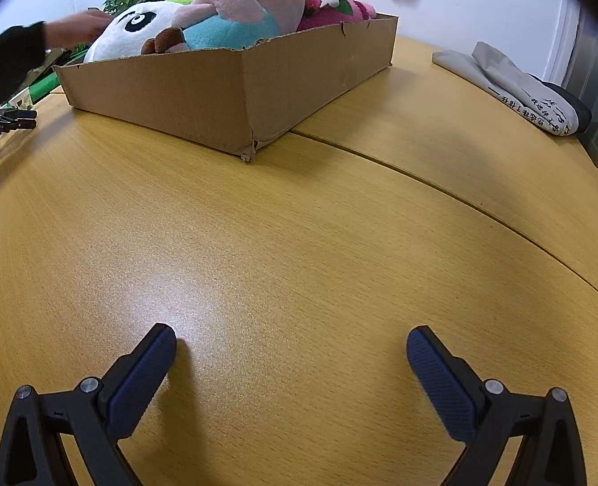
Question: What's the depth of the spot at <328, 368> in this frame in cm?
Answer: 10.5 centimeters

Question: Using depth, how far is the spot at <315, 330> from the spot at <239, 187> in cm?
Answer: 10.1 centimeters

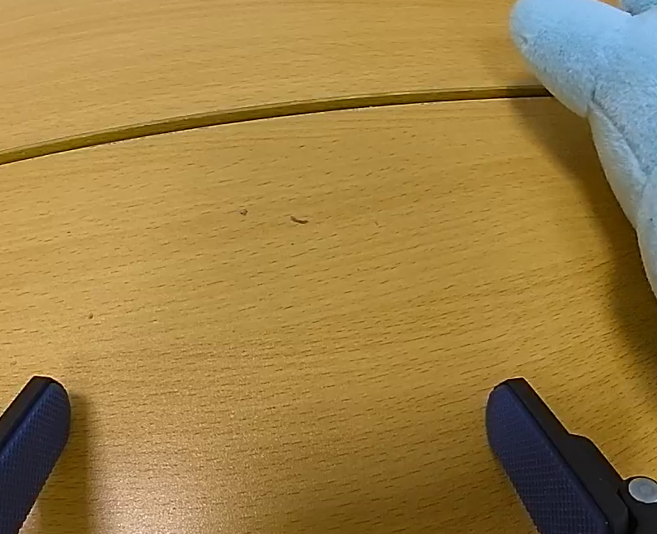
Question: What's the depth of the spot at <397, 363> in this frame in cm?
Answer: 13.2 centimeters

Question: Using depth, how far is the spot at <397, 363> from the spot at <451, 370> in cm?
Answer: 1.5 centimeters

